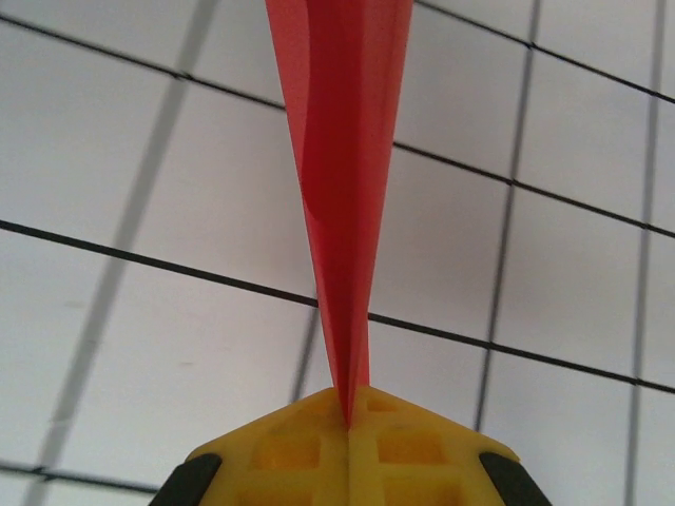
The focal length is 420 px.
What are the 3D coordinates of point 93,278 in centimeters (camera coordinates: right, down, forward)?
(-11.5, 1.0, 19.6)

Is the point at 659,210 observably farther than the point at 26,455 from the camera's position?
Yes

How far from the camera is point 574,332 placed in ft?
0.805

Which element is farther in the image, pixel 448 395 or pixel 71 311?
pixel 448 395

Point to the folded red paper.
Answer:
(343, 158)

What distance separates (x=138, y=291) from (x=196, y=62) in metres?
0.126

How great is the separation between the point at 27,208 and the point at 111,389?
9.4 centimetres

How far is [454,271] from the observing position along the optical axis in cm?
23.6

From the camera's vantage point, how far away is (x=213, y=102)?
0.731ft

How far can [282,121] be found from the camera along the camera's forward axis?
23.0 cm

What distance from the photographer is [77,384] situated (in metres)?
0.187

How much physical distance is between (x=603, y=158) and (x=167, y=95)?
27.2 cm

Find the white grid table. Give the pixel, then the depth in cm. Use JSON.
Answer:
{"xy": [128, 347], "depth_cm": 19.4}

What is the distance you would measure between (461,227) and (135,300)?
0.178 m

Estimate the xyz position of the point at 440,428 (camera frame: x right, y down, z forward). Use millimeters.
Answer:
(18, 29, 70)

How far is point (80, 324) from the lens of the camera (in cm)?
19.1

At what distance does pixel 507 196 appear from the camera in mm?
252

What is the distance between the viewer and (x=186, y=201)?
21.1 centimetres

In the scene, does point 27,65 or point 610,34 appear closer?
point 27,65
